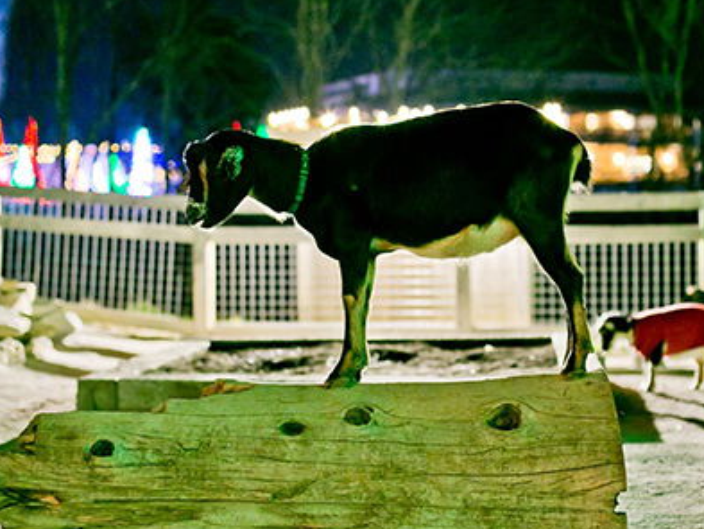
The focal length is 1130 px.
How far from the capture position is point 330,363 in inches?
331

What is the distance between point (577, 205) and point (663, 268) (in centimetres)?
107

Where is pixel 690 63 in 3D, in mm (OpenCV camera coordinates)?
(7036, -4172, 22968)

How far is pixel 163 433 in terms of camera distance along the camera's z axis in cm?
368

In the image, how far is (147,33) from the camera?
79.1 ft

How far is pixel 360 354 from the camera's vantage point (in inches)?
154

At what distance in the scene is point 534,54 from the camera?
78.1ft

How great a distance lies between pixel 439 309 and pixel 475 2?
13773mm

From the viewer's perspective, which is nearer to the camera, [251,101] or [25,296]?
[25,296]

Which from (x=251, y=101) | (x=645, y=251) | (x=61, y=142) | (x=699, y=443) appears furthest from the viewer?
(x=251, y=101)

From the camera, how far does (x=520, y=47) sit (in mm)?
23821

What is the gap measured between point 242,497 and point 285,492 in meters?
0.14

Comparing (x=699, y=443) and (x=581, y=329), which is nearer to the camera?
(x=581, y=329)

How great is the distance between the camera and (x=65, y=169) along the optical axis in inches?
765

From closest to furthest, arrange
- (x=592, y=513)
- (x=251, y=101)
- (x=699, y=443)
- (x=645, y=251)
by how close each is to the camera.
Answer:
(x=592, y=513) < (x=699, y=443) < (x=645, y=251) < (x=251, y=101)

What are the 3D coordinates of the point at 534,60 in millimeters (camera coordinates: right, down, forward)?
(3914, -4379, 23871)

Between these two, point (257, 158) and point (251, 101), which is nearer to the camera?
point (257, 158)

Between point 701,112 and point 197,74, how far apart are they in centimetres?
1065

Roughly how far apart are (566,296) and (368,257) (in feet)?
2.26

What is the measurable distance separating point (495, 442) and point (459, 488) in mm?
186

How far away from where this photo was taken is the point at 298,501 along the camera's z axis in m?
3.60

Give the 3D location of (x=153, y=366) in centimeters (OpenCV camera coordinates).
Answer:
(-141, 72, 813)

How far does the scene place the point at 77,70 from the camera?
23.6 m
